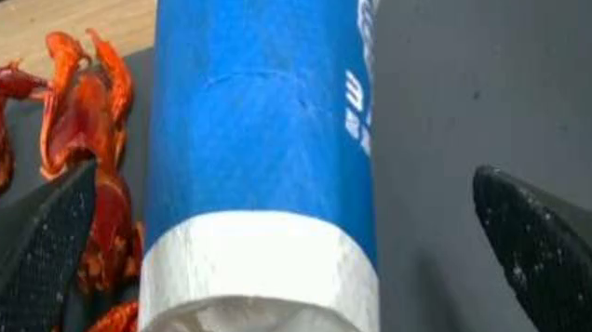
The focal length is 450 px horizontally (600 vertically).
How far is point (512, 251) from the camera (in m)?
0.105
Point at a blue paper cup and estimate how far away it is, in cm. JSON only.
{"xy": [260, 285], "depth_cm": 10.1}
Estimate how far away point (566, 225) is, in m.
0.089
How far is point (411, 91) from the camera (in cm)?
19.3
